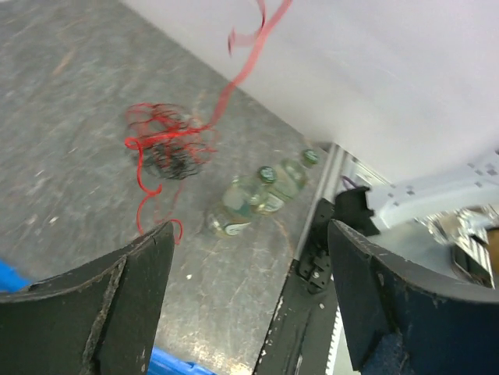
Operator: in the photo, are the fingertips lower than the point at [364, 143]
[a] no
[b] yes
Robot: [b] yes
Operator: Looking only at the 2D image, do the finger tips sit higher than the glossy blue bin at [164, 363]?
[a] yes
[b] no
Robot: [a] yes
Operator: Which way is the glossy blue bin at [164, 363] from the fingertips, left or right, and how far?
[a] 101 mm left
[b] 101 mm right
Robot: [a] 101 mm left
